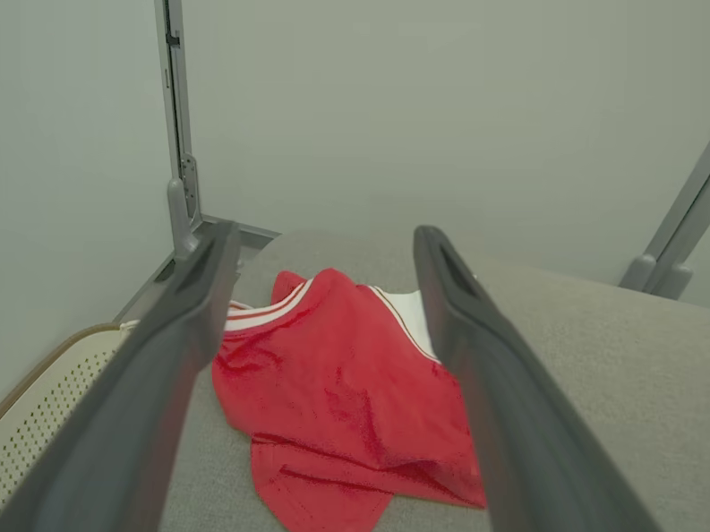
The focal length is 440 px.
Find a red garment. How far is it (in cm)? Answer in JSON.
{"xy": [337, 390], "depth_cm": 33.7}
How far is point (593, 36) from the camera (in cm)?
67.1
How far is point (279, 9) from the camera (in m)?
0.780
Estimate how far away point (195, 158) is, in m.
0.998
